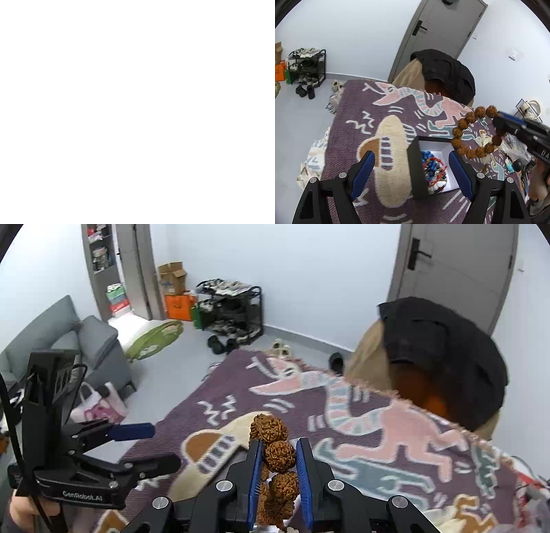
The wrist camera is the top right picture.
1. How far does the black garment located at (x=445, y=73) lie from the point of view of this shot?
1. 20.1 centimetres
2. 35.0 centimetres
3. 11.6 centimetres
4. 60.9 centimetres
4. 60.9 centimetres
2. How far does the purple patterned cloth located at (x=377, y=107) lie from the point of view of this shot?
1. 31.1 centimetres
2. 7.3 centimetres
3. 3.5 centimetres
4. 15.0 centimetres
1. 31.1 centimetres
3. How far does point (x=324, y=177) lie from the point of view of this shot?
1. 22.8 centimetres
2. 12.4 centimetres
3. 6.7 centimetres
2. 12.4 centimetres
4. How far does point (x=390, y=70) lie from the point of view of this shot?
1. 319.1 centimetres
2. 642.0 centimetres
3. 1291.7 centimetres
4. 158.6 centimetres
4. 158.6 centimetres
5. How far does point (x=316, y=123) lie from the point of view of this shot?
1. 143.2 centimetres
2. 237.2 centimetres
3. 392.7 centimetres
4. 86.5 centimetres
4. 86.5 centimetres
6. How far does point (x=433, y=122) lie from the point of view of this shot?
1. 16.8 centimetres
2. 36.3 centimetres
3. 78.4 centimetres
2. 36.3 centimetres
